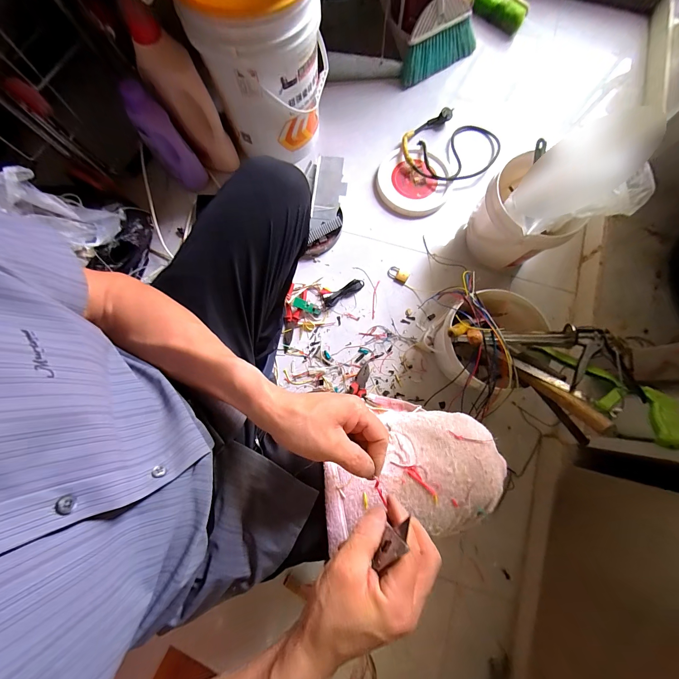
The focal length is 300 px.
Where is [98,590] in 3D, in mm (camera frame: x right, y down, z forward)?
(-159, 166, 199)

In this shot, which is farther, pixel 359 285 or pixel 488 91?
pixel 488 91

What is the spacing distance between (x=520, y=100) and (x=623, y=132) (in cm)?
49.7

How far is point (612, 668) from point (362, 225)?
3.238 ft

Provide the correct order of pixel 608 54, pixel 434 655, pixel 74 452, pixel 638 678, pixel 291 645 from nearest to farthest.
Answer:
pixel 74 452, pixel 291 645, pixel 638 678, pixel 434 655, pixel 608 54

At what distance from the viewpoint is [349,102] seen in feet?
3.248

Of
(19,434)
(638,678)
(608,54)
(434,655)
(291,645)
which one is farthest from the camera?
(608,54)

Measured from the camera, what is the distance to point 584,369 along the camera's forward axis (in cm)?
57.7

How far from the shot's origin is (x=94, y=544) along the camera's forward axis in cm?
20.5

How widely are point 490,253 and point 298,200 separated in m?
0.577

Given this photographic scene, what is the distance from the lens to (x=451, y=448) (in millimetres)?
369

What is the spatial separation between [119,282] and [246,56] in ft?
1.906

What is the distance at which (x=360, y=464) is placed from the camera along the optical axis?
0.288 meters

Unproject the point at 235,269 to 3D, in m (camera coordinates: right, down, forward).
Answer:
(-0.153, -0.103, 0.443)

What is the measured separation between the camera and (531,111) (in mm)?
1461

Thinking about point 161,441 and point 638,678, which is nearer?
point 161,441

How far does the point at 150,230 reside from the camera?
0.819 meters

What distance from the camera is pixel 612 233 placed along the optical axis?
816mm

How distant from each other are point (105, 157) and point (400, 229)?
0.825 metres

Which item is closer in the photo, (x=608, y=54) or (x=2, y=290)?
(x=2, y=290)

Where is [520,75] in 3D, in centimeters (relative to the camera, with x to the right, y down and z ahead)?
(80.1, -117.3, 133.7)

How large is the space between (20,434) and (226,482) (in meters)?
0.210

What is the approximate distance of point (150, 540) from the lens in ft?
0.827
